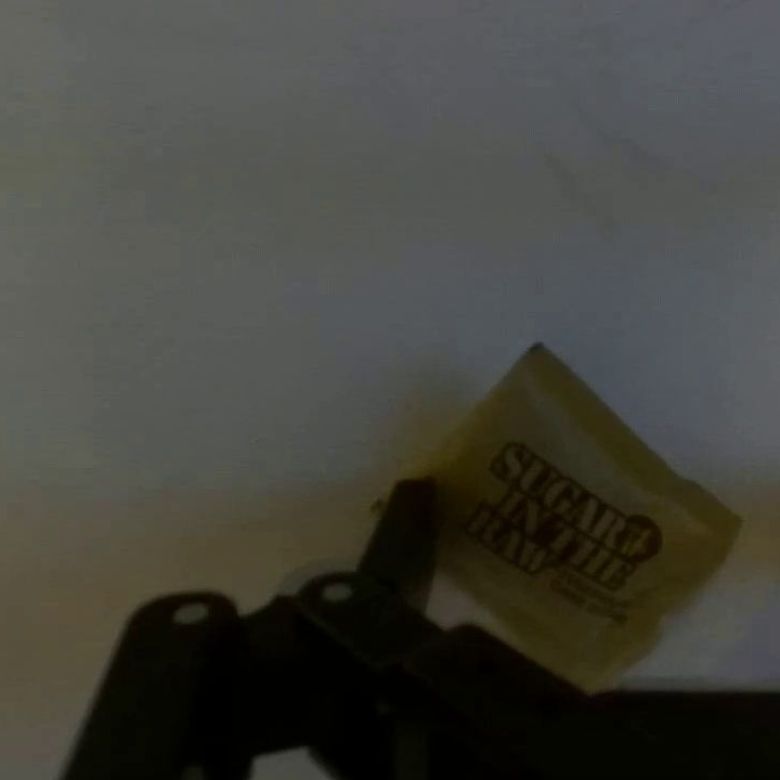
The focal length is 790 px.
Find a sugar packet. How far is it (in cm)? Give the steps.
Position in the image: (574, 521)
Opposite edges: (453, 434), (667, 621)
Apparent size = √((667 - 453)² + (621 - 434)²) = 284 px
Real size ≈ 5.5 cm
Depth = focal length · real size / apparent size = 790 · 5.5 / 284 = 15.3 cm
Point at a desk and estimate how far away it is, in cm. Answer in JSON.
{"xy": [233, 272], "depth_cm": 14.9}
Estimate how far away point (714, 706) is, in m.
0.093
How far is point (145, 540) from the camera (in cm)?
16.1
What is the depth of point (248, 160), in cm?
14.5
